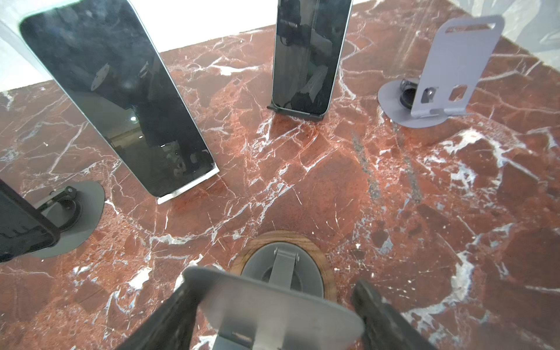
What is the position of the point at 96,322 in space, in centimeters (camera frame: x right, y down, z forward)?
(-15.7, 12.1, 17.5)

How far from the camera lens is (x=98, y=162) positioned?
10.23 inches

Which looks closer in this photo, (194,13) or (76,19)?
(76,19)

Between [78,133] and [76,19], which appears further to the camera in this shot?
[78,133]

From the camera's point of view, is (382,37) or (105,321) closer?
(105,321)

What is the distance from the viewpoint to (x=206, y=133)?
26.7 centimetres

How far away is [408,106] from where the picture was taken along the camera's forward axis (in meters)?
0.26

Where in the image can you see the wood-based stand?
(282,318)

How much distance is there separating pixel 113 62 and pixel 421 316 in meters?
0.30

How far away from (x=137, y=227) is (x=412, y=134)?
0.33 m

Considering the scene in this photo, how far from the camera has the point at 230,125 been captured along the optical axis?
0.886ft

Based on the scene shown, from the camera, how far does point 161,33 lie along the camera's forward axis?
0.38 meters

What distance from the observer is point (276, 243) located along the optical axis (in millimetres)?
186

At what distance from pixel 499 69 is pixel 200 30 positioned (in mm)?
497

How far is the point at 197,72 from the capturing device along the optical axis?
1.091ft

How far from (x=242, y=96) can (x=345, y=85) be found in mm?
152

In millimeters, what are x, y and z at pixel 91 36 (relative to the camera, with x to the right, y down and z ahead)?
(-127, -92, 138)

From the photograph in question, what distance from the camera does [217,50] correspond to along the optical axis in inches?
14.11
